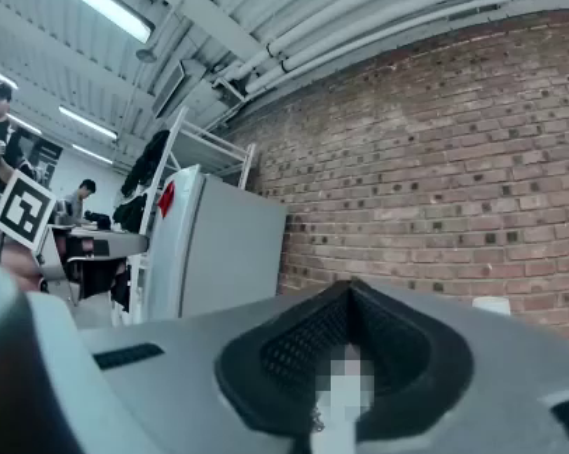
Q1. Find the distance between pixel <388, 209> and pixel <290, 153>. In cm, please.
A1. Close to 83.9 centimeters.

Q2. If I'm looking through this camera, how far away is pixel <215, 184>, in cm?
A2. 92.8 centimeters from the camera.

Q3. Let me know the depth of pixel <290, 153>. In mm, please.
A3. About 1421 millimeters from the camera.

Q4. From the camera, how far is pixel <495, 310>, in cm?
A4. It's about 41.9 centimeters away.

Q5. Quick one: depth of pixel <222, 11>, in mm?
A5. I'd say 1201 millimeters.

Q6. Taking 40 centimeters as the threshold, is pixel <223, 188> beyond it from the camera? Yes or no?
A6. yes

